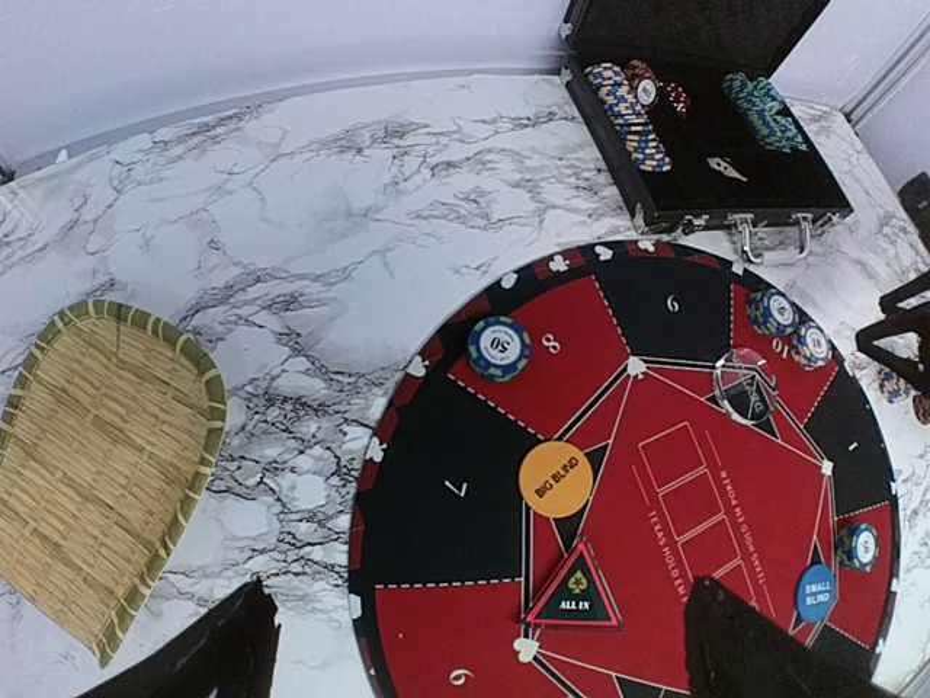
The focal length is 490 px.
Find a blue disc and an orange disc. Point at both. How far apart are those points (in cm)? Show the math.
Blue disc: at (817, 592), depth ≈ 29.4 cm
Orange disc: at (555, 479), depth ≈ 30.2 cm
Gap in the image plane ≈ 24.7 cm
Depth gap = 30.2 - 29.4 = 0.8 cm
Distance = sqrt(gap in the image plane^2 + depth gap^2) = sqrt(24.7^2 + 0.8^2) = 24.7 cm
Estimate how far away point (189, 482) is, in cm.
24.5
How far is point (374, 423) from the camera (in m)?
0.299
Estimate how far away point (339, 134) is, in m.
0.373
